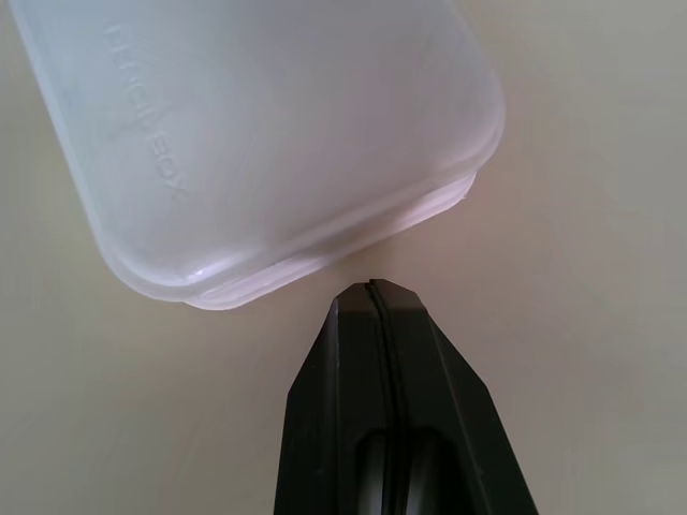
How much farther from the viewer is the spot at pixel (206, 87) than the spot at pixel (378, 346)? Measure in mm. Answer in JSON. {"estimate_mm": 25}
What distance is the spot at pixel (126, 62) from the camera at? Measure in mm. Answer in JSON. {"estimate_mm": 93}
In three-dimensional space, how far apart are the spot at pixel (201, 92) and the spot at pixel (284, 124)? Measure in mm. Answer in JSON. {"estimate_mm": 20}
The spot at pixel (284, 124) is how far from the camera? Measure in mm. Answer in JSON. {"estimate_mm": 88}
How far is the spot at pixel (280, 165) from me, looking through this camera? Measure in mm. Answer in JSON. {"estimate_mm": 85}
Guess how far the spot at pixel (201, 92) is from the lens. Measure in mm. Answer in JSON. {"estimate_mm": 91}
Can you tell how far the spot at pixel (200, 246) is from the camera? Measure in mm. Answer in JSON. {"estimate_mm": 82}
